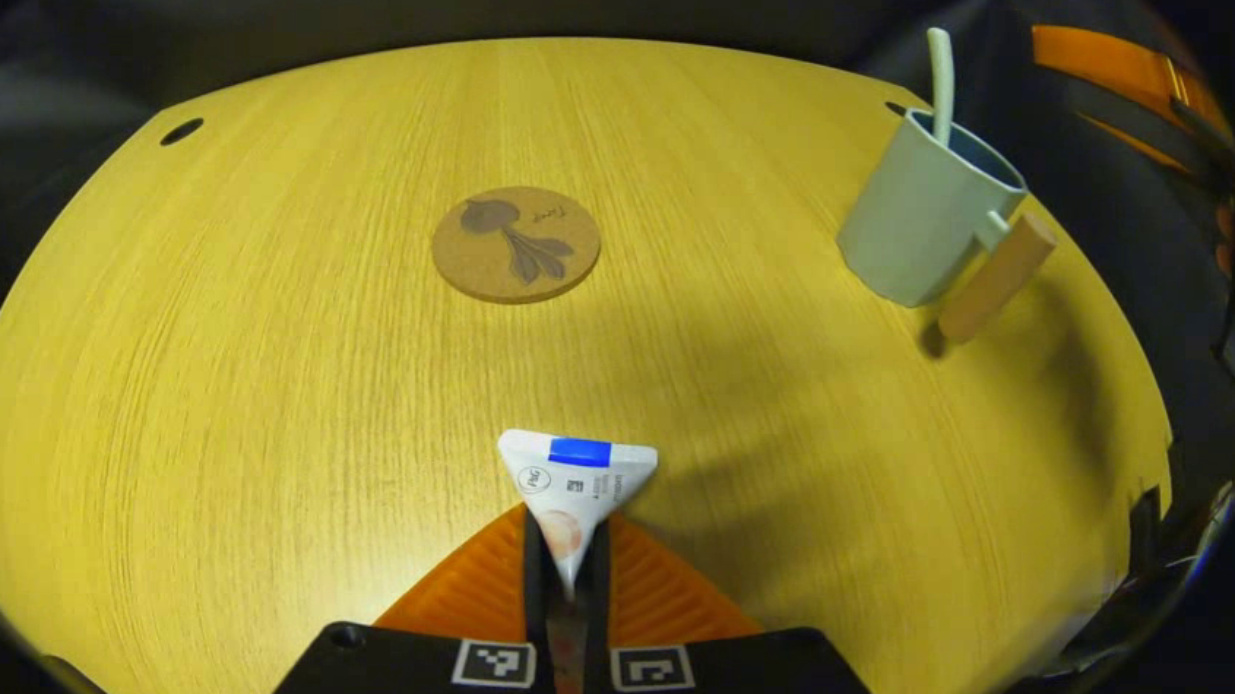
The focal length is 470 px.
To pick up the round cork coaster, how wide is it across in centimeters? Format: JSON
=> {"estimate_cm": 8.2}
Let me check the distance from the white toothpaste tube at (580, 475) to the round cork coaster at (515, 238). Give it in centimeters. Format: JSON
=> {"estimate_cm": 13.8}
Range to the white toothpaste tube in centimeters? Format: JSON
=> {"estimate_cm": 13.1}
